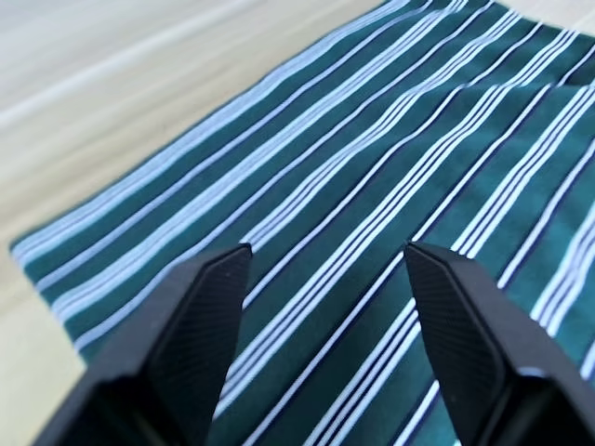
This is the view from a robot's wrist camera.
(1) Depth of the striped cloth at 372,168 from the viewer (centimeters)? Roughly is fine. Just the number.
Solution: 15
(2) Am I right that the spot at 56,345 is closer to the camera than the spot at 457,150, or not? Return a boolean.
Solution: True
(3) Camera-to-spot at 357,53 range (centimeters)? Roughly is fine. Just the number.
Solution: 20
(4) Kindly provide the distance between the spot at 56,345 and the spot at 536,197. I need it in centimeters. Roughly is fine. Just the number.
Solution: 22
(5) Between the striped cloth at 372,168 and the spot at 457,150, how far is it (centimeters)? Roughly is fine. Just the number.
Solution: 5
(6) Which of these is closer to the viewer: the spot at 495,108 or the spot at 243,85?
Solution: spot at 495,108
